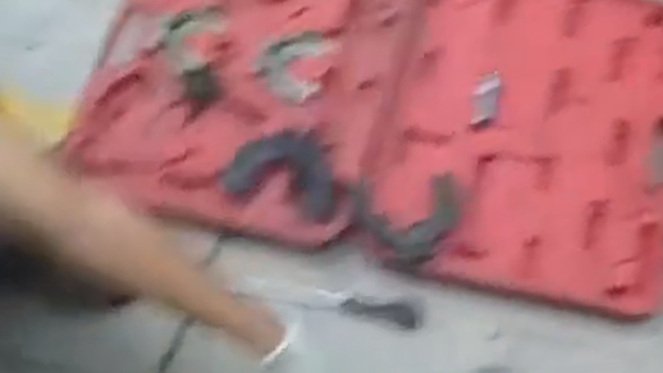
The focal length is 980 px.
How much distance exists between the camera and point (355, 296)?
1.445 metres

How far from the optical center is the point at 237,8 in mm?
1620

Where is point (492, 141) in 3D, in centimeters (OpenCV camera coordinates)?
(24.1, -6.7, 146.3)

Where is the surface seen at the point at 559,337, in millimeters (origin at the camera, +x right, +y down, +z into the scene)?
(340, 225, 1441)

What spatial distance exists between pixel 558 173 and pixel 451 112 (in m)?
0.188

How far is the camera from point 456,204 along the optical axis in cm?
144.2

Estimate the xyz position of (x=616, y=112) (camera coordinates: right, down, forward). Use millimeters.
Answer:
(439, -114, 1493)

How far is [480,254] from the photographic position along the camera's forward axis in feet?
4.720

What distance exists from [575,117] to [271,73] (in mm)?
478

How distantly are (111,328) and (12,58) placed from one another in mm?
604

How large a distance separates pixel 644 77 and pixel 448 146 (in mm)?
333

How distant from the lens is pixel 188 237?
1418 mm

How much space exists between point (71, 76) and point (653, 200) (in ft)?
3.432

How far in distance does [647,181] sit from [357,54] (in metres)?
0.493

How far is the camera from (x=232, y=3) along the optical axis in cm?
162.2

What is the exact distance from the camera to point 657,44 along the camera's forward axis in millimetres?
1533

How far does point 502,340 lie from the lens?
1446mm

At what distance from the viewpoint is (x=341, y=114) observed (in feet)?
5.022
